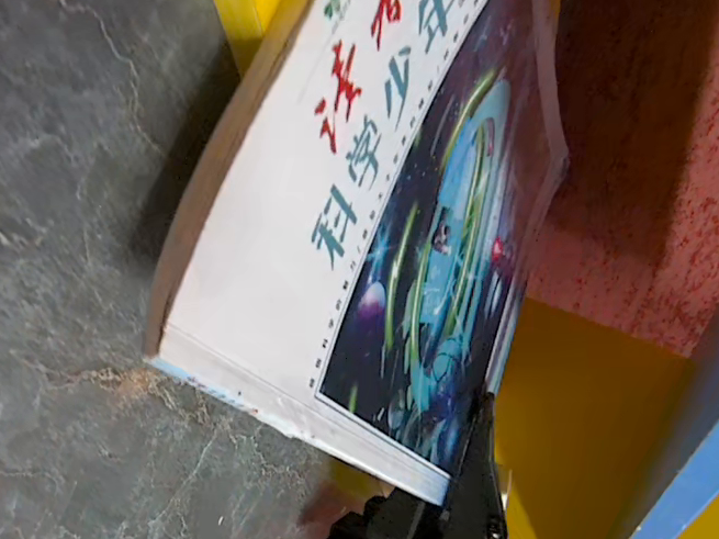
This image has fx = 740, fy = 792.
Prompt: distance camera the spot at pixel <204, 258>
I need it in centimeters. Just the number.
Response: 16.7

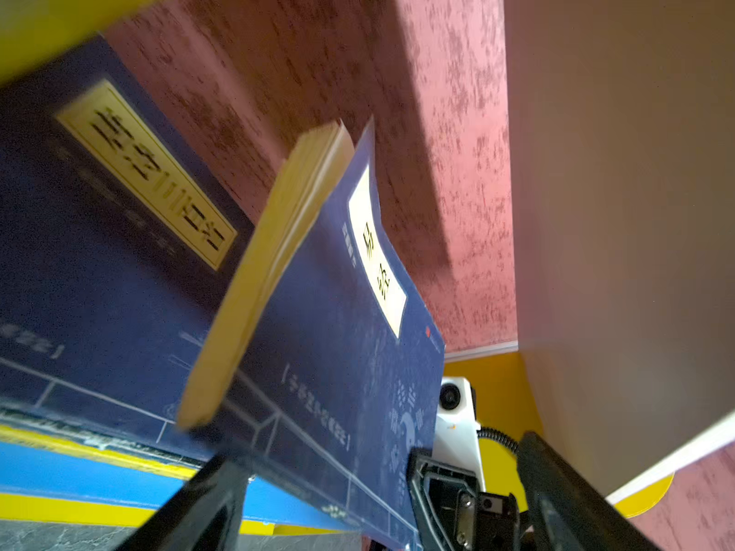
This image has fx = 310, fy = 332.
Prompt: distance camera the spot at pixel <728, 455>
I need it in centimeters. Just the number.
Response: 59.3

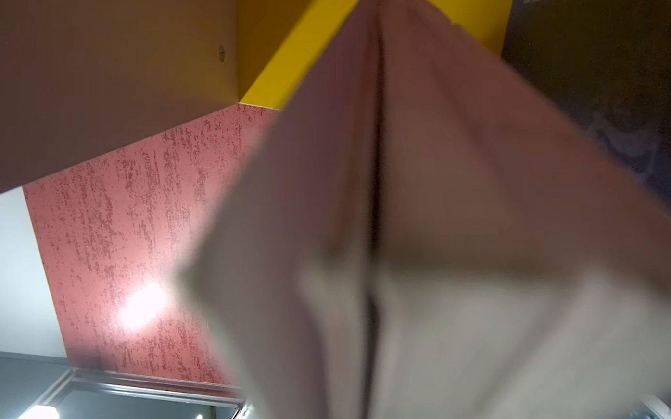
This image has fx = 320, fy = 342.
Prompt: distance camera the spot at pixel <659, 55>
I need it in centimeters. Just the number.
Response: 10.3

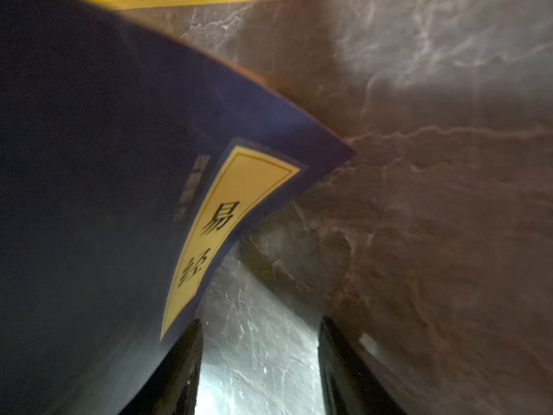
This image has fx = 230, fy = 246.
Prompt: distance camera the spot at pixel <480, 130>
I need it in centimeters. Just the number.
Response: 6.6

